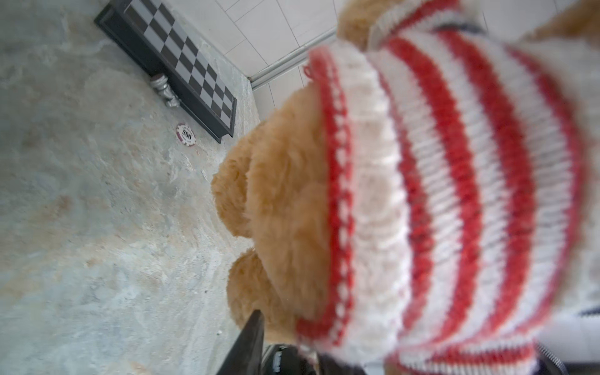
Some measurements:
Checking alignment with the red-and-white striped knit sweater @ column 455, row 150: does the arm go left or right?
Going by the photo, right.
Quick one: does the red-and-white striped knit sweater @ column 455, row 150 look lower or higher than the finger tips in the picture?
In the picture, the red-and-white striped knit sweater @ column 455, row 150 appears higher than the finger tips.
